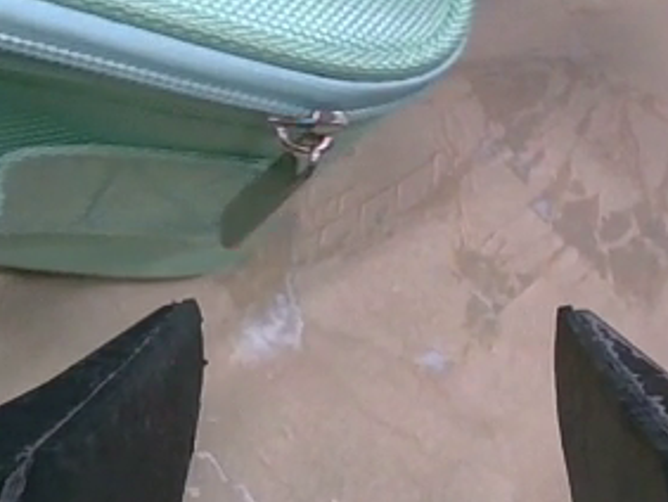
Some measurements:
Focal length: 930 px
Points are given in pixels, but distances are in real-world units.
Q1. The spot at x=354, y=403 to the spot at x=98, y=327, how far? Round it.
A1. 0.06 m

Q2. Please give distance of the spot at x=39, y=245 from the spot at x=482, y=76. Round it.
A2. 0.17 m

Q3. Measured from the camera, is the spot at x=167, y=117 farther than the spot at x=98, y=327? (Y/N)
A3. N

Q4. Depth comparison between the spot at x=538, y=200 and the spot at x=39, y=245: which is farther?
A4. The spot at x=538, y=200

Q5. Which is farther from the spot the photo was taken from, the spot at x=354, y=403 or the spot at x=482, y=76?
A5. The spot at x=482, y=76

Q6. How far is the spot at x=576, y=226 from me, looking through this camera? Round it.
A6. 0.30 m

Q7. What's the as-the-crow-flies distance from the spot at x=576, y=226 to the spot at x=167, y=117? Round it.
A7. 0.19 m

